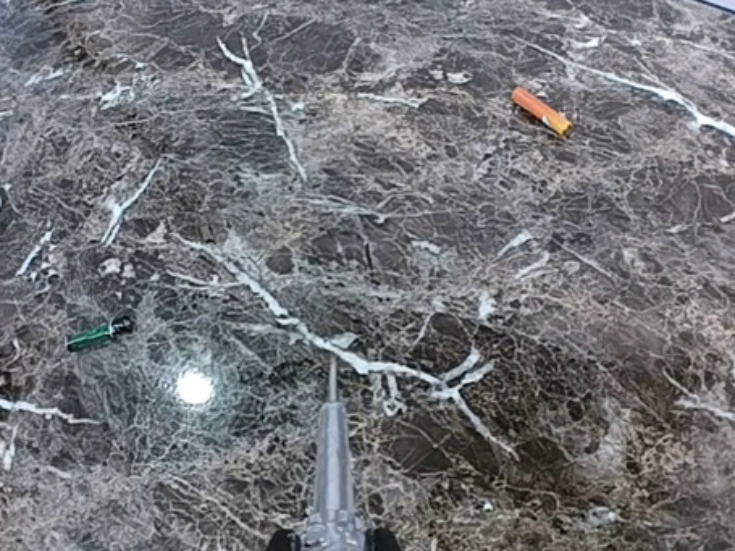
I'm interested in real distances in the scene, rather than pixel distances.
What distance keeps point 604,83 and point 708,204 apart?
0.109 metres

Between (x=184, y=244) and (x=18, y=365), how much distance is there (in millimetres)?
134

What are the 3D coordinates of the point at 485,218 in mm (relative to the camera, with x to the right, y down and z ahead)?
(66, -31, 304)

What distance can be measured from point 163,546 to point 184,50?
359 mm

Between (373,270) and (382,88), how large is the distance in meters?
0.136

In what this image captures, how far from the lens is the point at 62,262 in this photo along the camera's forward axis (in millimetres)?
326

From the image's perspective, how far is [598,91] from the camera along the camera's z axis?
338 mm

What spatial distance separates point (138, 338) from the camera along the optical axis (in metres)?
0.295

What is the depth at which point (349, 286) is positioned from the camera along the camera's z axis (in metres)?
0.295

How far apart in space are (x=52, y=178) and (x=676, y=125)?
0.441 metres

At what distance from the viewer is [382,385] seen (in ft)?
0.884

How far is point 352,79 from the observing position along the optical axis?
0.363m

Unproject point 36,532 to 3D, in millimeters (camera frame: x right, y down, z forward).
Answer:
(-183, 145, 248)

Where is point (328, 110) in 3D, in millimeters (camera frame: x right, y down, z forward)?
(-25, -108, 352)

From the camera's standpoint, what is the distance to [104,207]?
34.1 cm

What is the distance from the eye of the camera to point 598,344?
26.5 centimetres

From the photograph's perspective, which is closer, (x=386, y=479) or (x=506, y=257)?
(x=386, y=479)

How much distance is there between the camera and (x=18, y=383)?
290 mm

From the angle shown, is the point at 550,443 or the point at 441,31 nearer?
the point at 550,443

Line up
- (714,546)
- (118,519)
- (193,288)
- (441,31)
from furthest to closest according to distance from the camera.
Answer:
(441,31) → (193,288) → (118,519) → (714,546)

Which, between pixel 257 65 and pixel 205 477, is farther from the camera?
pixel 257 65

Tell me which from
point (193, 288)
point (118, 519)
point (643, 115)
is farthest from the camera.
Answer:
point (643, 115)

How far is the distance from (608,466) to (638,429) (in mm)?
25
